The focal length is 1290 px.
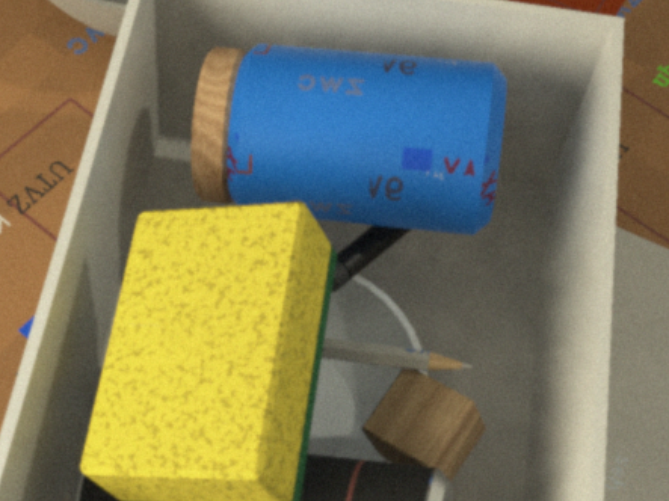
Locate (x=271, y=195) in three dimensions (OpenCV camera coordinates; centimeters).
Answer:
(-2.6, -2.2, 52.3)

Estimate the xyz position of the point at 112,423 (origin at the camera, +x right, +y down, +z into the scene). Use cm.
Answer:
(-7.5, 5.8, 42.8)

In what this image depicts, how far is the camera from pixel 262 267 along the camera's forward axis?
44.0cm

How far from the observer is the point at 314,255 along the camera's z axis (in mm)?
455

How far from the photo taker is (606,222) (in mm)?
484

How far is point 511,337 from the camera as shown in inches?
23.22

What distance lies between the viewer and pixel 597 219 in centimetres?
49.7

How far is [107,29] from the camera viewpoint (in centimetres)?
61.8

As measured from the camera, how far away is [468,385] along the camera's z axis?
1.887 ft

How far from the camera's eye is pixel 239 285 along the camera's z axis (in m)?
0.44
